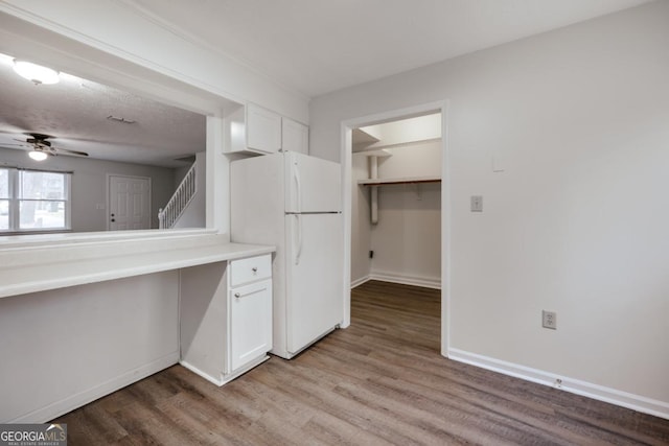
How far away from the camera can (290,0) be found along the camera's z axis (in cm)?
168

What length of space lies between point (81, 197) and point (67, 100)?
4.40 metres

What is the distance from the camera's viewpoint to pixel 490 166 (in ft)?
7.02

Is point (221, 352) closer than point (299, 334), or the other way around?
point (221, 352)

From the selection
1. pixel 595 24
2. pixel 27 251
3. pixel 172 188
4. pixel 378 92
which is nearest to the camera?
pixel 27 251

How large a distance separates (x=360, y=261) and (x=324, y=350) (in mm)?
2290

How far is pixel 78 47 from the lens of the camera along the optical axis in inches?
61.4

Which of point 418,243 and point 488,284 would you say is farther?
point 418,243

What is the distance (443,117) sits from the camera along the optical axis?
233cm

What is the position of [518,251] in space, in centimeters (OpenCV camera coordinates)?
(131, 20, 206)

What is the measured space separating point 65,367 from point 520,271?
9.66 ft

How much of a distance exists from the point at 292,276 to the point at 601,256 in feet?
6.74

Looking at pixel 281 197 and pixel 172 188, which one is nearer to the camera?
pixel 281 197

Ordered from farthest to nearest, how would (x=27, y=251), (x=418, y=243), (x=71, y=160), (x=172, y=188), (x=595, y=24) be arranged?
(x=172, y=188) → (x=71, y=160) → (x=418, y=243) → (x=595, y=24) → (x=27, y=251)

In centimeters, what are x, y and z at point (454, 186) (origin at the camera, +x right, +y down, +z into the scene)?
(94, -29, 228)

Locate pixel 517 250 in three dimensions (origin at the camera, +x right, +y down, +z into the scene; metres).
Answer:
(1.30, 0.19, 2.06)

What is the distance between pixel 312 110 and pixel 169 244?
1917 mm

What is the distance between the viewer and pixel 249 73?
243 cm

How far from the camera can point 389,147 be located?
4.29 meters

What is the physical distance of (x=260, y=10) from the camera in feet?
5.80

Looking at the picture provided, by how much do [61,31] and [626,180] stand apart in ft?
10.5

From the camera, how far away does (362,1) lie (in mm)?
1688

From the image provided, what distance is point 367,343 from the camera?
8.45 feet
